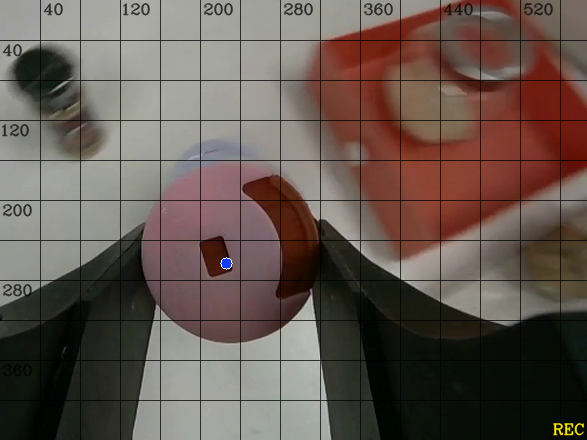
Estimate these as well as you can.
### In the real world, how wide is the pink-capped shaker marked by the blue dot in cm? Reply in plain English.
Edge to edge, the pink-capped shaker marked by the blue dot spans 4.6 centimetres.

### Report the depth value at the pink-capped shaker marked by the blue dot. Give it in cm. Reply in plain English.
The photo places the pink-capped shaker marked by the blue dot at a depth of 11.8 centimetres.

